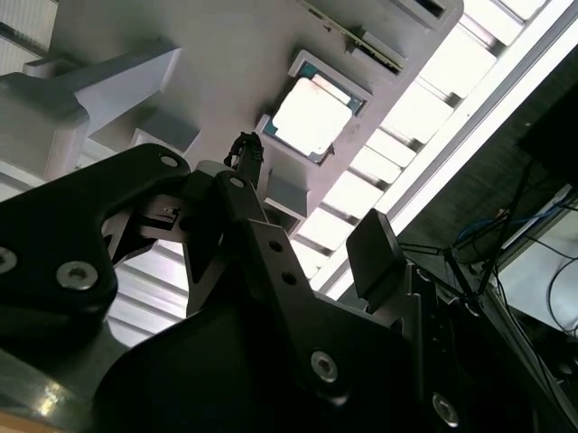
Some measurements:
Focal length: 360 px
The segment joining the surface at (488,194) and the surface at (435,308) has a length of 130 cm.
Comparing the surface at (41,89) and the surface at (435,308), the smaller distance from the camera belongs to the surface at (435,308).
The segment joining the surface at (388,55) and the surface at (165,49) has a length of 14 cm.
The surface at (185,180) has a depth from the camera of 11 cm.
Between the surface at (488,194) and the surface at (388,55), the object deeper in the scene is the surface at (488,194).
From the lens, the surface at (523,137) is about 111 cm away.
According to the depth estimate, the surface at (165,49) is 22 cm from the camera.
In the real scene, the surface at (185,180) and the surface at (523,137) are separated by 129 cm, point to point.
